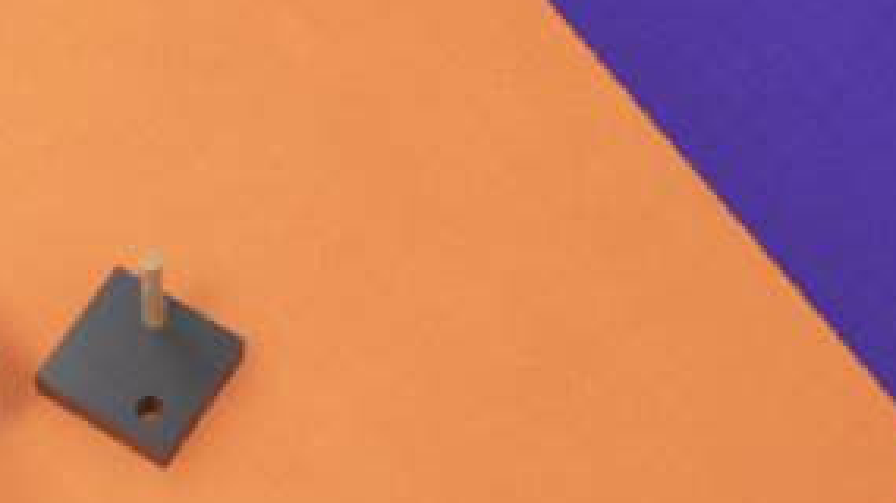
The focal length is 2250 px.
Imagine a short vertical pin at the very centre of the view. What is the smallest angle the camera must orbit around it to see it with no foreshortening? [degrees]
about 62°

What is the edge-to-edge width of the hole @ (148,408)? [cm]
about 1.2 cm

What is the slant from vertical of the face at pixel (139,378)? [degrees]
about 90°

